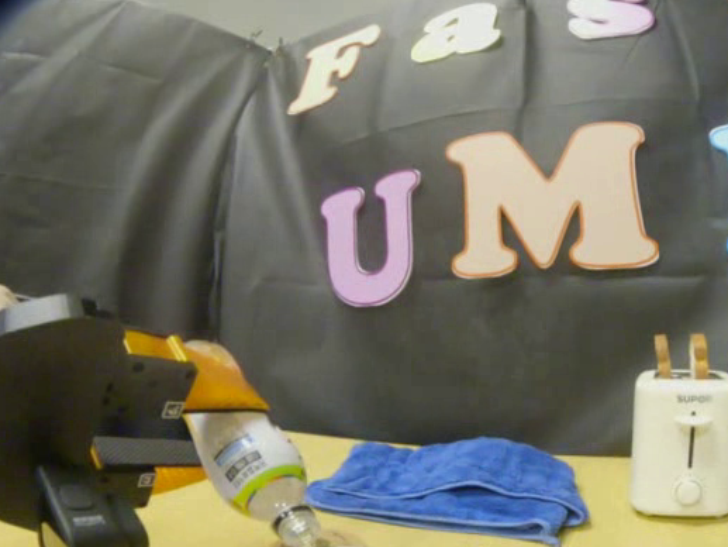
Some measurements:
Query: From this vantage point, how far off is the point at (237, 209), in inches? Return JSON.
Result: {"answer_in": 52.4}
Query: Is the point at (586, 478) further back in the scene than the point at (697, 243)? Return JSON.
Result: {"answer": false}
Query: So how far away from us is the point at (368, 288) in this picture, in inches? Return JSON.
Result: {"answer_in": 38.8}
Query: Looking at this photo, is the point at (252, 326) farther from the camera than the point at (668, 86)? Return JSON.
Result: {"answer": true}
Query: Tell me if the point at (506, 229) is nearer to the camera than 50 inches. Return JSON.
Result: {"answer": true}
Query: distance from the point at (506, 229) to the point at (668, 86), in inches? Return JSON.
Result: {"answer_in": 18.4}
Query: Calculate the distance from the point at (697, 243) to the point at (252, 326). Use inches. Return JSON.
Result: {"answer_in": 42.3}
